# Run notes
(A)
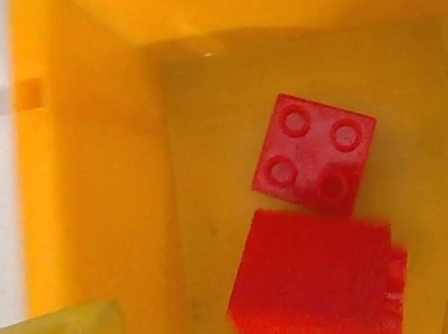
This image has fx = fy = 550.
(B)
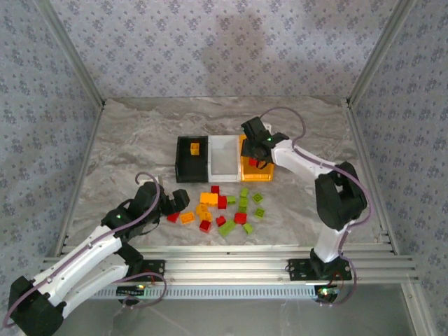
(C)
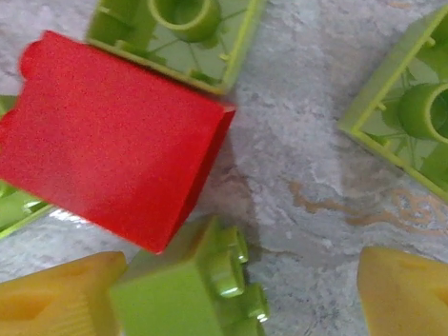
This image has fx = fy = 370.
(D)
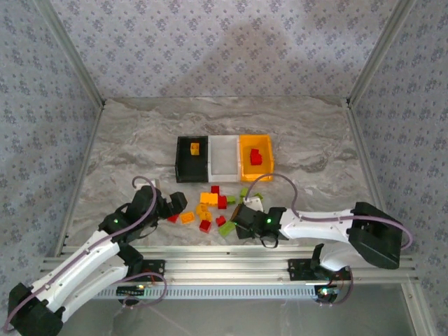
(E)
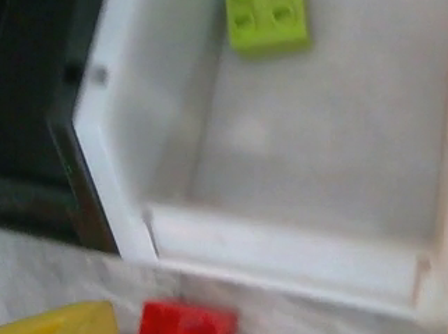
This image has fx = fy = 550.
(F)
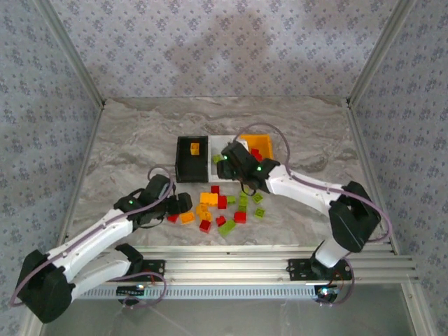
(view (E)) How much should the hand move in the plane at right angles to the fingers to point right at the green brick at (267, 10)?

0.5 cm to the left, then 1.8 cm up.

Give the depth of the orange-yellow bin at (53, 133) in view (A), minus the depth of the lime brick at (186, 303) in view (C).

4.8 cm.

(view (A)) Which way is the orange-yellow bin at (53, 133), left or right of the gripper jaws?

Left.

